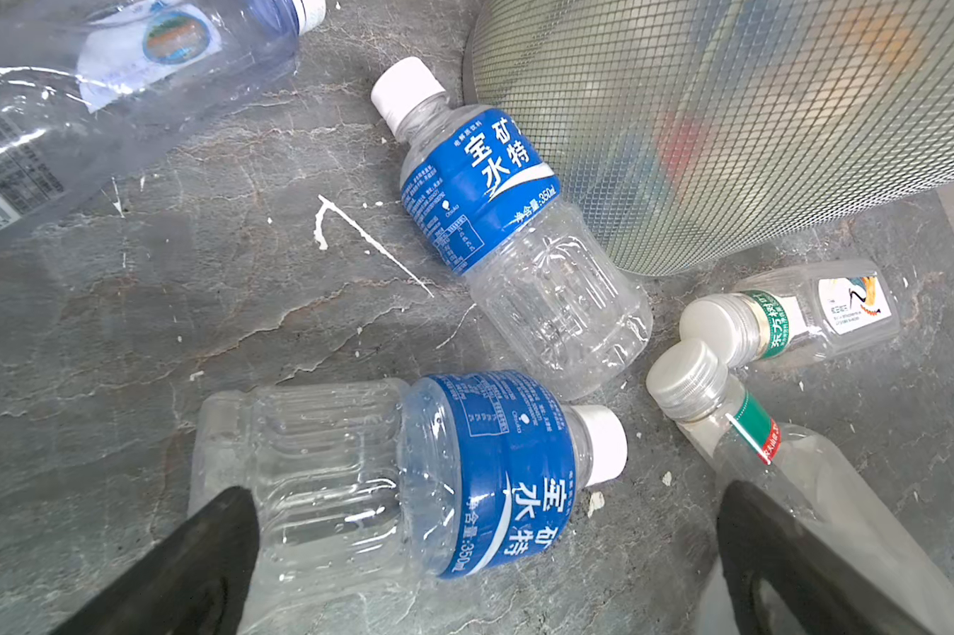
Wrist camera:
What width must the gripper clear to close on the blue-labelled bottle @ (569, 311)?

0.060 m

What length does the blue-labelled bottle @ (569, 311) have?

0.160 m

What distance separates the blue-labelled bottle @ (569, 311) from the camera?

0.201 m

